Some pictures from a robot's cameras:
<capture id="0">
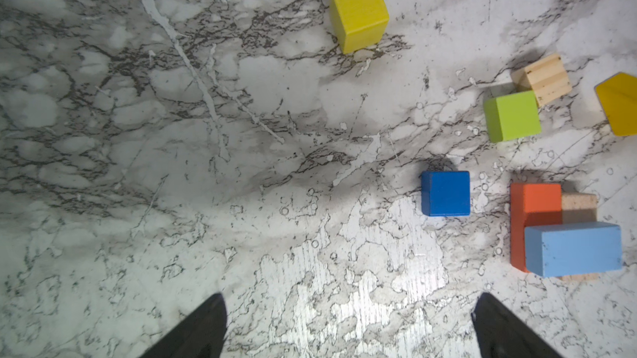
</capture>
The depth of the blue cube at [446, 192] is 0.177 m.
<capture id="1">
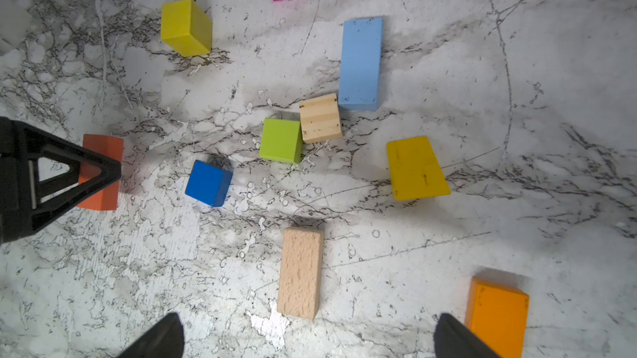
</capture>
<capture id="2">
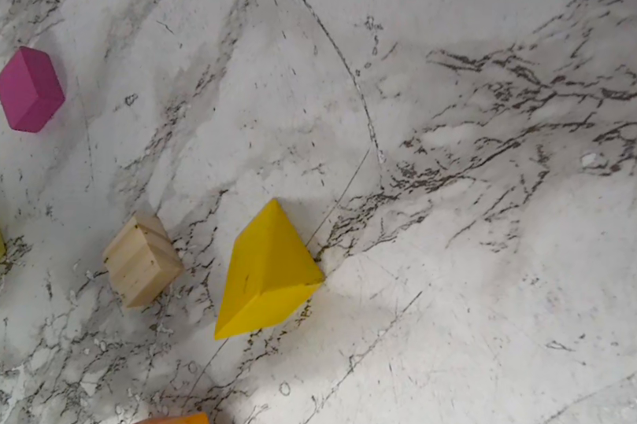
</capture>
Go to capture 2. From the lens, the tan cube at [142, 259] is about 0.242 m away.
